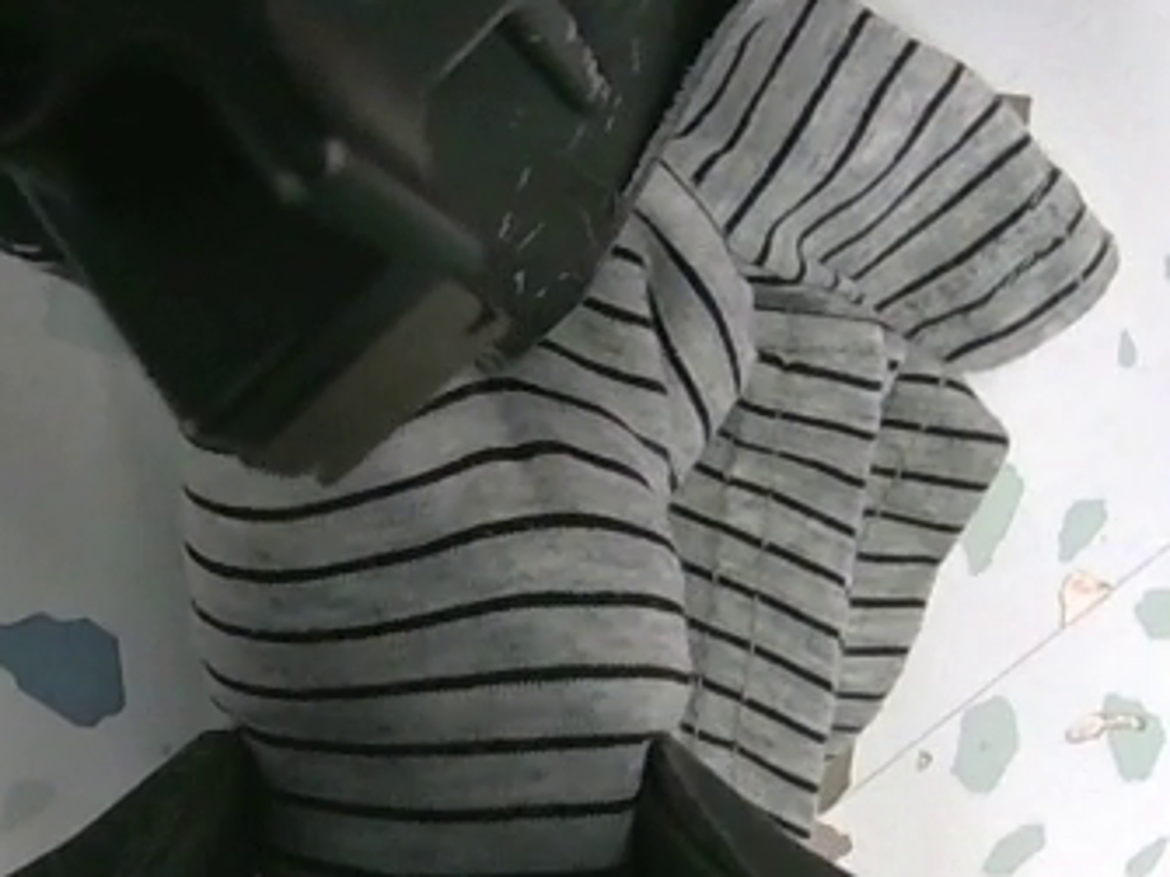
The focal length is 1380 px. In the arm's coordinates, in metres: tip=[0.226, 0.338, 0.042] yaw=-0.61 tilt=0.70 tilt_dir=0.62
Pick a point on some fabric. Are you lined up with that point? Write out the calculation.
Fabric: at (483, 711)
Going straight down, the gripper lands at: (433, 760)
Gap right in the image ≈ 0.000 m
Gap up in the image ≈ 0.012 m
Image right, in the arm's axes = (cos(yaw), sin(yaw)) = (cos(-0.61), sin(-0.61)) = (0.820, -0.573)
Image up, in the arm's axes = (-sin(yaw), cos(yaw)) = (0.573, 0.820)
Move = gap right × image right + gap up × image up = 0.000 × (0.820, -0.573) + 0.012 × (0.573, 0.820) = (0.007, 0.010) m
Goal = tip + move = (0.226, 0.338) + (0.007, 0.010) = (0.233, 0.348) m
Distance to move = √(0.007² + 0.010²) = 0.012 m
Lined up (within 0.02 m)? 0.012 < 0.02, so yes
